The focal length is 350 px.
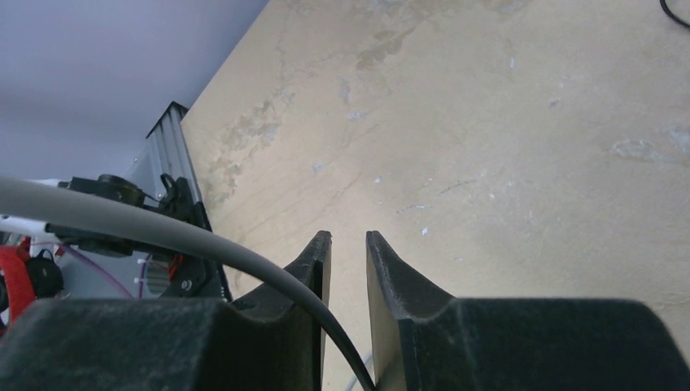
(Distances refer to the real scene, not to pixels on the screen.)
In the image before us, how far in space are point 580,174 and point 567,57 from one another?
3.73 inches

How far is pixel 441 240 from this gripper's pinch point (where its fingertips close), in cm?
15.5

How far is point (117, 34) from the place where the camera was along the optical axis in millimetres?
549

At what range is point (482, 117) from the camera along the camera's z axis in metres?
0.29

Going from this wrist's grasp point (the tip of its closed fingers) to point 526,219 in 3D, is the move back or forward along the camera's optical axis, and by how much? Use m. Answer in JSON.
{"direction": "forward", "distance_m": 0.101}

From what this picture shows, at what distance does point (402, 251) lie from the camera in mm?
303

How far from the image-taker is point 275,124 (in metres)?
0.46

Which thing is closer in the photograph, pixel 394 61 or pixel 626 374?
pixel 626 374

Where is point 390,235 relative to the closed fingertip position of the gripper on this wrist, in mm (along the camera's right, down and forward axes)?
(36, 14, 164)

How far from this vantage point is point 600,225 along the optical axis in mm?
224

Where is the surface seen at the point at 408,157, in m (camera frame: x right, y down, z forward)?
(0.052, -0.040, 0.325)

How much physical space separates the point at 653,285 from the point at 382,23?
34.5cm

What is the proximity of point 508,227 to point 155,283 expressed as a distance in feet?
1.61

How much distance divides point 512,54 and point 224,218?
0.38 metres

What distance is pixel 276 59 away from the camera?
50.4 cm

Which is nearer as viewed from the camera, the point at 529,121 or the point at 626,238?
the point at 626,238

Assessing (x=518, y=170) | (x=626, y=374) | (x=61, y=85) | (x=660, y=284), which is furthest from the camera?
(x=61, y=85)

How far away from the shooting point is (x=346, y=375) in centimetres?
30.1

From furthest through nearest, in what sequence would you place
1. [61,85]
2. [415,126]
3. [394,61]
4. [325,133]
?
1. [61,85]
2. [325,133]
3. [394,61]
4. [415,126]

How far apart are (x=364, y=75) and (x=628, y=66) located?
235 mm

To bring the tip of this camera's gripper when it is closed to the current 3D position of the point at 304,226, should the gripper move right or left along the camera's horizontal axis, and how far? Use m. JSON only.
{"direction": "left", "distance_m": 0.049}

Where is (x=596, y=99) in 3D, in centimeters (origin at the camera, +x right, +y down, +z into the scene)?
(17.1, -7.1, 24.5)

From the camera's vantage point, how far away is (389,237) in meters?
0.31

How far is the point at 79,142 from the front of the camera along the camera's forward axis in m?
0.64

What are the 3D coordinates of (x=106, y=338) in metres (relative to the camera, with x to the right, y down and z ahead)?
(-0.023, 0.013, 0.032)

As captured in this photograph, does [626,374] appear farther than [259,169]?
No

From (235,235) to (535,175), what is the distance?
0.34m
